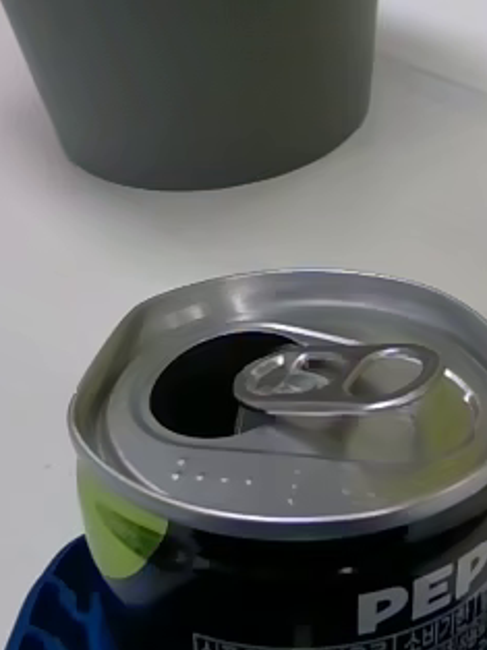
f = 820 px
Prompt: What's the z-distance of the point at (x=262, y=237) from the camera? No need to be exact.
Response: 32 cm.

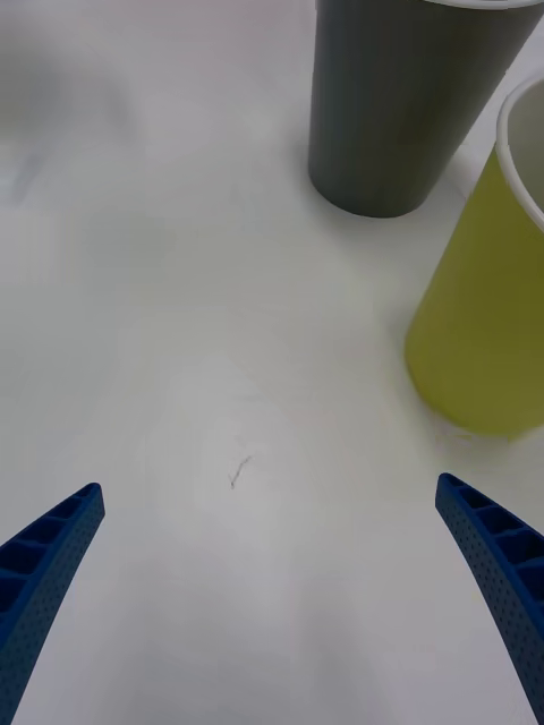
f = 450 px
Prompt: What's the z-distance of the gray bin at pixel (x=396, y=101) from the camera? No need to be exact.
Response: 38 cm.

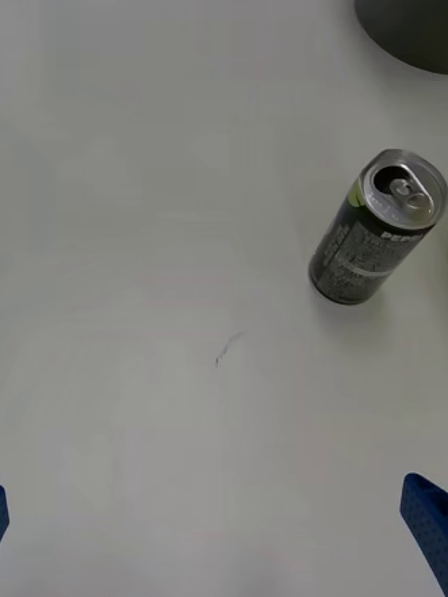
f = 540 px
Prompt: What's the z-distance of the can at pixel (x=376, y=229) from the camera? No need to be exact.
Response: 30 cm.

